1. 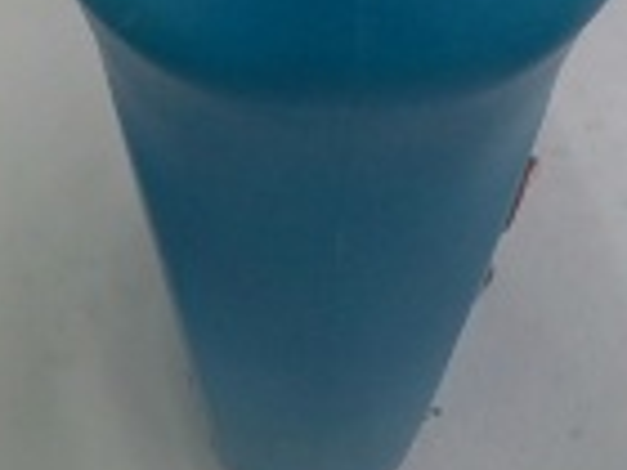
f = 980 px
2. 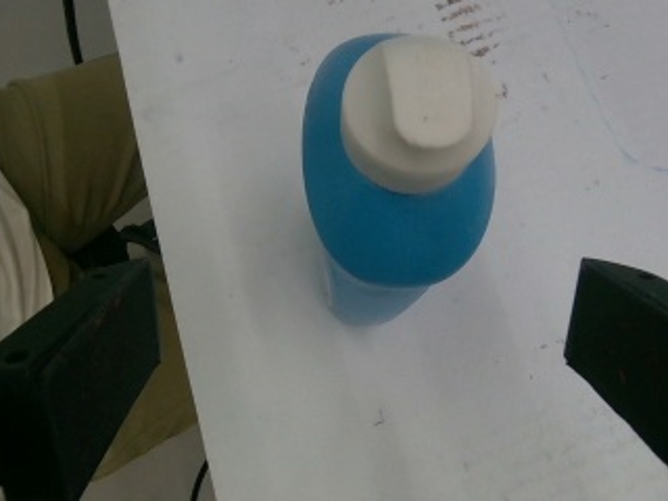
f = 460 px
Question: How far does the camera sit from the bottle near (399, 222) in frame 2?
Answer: 11.2 centimetres

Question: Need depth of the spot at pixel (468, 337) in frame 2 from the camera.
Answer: 27.2 centimetres

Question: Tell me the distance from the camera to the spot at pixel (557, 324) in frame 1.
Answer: 22.4 centimetres

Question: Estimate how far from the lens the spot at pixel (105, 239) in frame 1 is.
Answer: 23.0 centimetres

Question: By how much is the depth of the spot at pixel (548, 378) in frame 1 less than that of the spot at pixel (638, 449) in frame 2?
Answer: 4.1 centimetres

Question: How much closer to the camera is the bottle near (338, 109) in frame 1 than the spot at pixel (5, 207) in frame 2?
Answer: 30.9 centimetres

